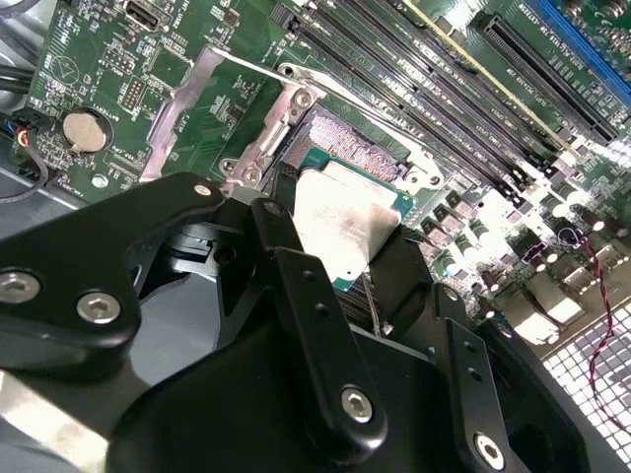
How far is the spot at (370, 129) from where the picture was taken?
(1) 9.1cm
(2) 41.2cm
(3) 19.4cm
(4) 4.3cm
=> (3) 19.4cm
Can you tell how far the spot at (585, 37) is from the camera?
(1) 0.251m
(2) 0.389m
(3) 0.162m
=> (3) 0.162m
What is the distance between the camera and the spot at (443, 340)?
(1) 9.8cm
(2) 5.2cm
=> (1) 9.8cm
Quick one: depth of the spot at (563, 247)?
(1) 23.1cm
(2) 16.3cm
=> (1) 23.1cm
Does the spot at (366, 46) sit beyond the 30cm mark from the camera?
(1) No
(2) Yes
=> (1) No
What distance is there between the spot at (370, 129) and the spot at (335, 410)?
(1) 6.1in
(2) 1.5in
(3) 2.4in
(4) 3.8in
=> (1) 6.1in
